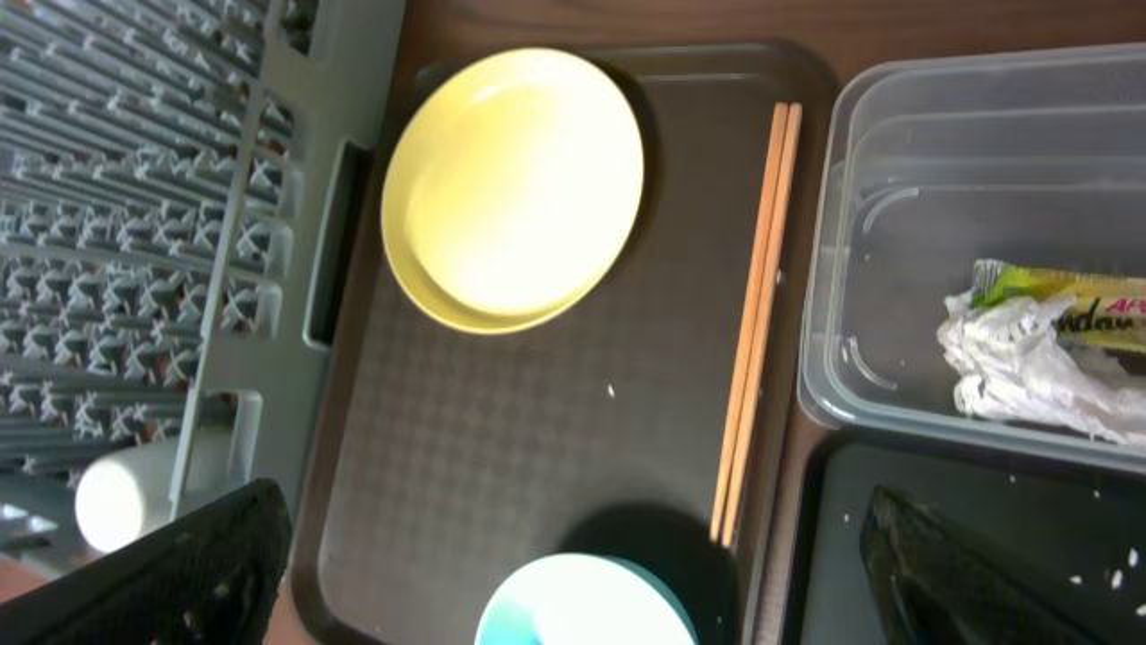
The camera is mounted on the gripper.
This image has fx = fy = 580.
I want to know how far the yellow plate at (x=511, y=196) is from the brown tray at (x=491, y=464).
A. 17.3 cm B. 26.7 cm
A. 17.3 cm
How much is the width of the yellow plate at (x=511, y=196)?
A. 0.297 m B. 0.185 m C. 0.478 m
B. 0.185 m
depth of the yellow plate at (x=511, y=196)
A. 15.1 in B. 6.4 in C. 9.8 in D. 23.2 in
A. 15.1 in
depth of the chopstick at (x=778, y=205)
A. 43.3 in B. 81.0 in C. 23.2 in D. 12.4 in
D. 12.4 in
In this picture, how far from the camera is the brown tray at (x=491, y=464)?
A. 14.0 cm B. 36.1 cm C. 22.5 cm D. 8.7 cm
B. 36.1 cm
